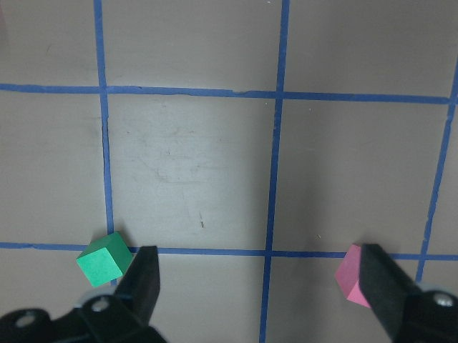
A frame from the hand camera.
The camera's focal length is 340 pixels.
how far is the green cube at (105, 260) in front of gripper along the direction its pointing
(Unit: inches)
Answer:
It's 10.7 in.
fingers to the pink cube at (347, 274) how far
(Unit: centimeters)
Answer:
38.5 cm away.
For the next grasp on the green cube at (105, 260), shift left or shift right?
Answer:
Left for the green cube at (105, 260).
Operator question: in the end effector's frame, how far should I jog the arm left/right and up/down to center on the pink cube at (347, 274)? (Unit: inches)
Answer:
To center the pink cube at (347, 274) on the tool axis, the gripper moves 5.8 in right and 7.1 in down.
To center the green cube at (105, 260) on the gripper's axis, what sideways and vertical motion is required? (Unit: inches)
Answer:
The gripper should go 7.7 in left and 5.7 in down.
